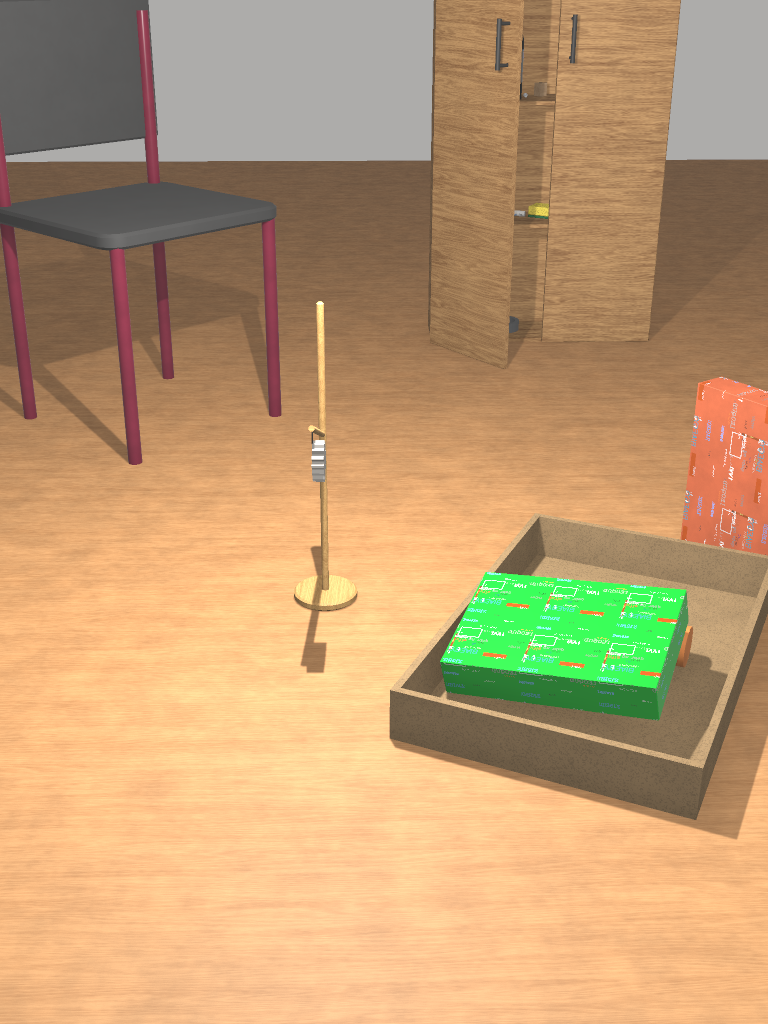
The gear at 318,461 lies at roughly 1.7 metres from the camera.
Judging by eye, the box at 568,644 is 1.7 metres from the camera.
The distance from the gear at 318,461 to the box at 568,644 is 0.4 metres.
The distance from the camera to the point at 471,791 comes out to 1.5 metres.
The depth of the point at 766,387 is 2.9 metres.
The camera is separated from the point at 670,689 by 1.7 metres.
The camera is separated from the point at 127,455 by 2.5 metres.
